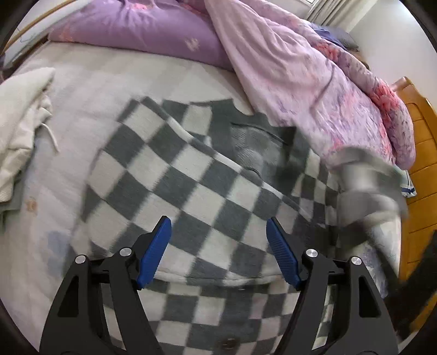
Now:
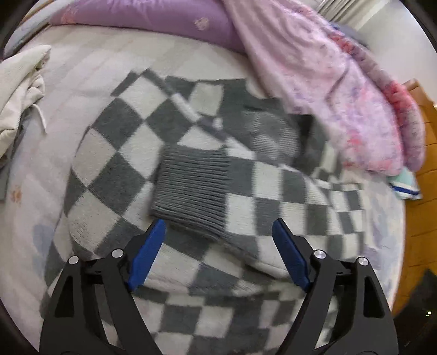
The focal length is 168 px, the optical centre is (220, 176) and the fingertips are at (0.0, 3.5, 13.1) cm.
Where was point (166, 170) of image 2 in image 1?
[166, 183]
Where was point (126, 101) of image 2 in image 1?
[130, 127]
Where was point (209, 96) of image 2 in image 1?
[200, 117]
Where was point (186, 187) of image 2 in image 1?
[183, 197]
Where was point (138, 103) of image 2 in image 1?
[140, 128]
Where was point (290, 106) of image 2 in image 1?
[274, 120]
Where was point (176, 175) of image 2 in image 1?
[174, 187]
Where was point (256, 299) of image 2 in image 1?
[246, 291]
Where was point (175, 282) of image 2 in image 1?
[174, 273]
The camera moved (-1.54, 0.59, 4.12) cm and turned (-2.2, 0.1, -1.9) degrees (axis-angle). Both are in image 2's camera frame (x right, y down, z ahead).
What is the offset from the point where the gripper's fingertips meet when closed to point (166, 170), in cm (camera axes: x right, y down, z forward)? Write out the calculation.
Match in image 1: (166, 183)
Lens distortion: small
Corrected for the turn = (166, 183) rotated by (2.2, -0.1, 1.9) degrees = (166, 175)
Parallax in y = 175 - 170 = 5 px, too small to triangulate
Depth by eye ≈ 17.7 cm
Right of the camera = (x - centre x) × depth / focal length = (166 - 220) × 17.7 / 168 = -5.7 cm
Down from the camera = (y - centre y) × depth / focal length = (170 - 176) × 17.7 / 168 = -0.6 cm
Offset = (right, down, depth) - fingertips = (-5.7, -0.6, 17.7) - (0.0, 3.5, 13.1) = (-5.7, -4.1, 4.6) cm
Between the fingers? no
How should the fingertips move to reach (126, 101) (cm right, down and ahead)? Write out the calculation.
Match in image 1: (130, 127)
Lens distortion: too large to triangulate
Depth by eye ≈ 17.3 cm
Right of the camera ≈ -11.8 cm
Down from the camera ≈ -9.4 cm
Offset = (right, down, depth) - fingertips = (-11.8, -9.4, 17.3) - (0.0, 3.5, 13.1) = (-11.8, -12.9, 4.2) cm
Between the fingers? no
